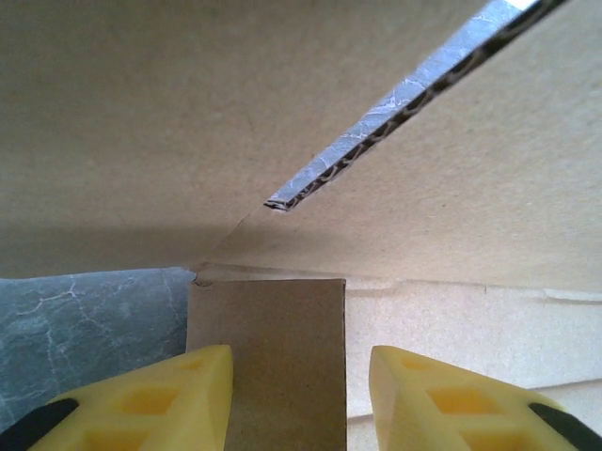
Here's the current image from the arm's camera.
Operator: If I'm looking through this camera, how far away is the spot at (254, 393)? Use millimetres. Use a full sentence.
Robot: Seen from the camera, the spot at (254, 393) lies at a depth of 88 mm.
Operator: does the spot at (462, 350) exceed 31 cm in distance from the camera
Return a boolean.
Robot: False
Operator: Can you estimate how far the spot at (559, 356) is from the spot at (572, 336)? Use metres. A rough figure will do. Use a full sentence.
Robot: The Euclidean distance from the spot at (572, 336) to the spot at (559, 356) measures 0.02 m.
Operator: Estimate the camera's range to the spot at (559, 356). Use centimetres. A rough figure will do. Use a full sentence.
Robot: The depth of the spot at (559, 356) is 21 cm.
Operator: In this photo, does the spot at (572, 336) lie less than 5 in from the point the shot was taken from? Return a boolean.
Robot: False
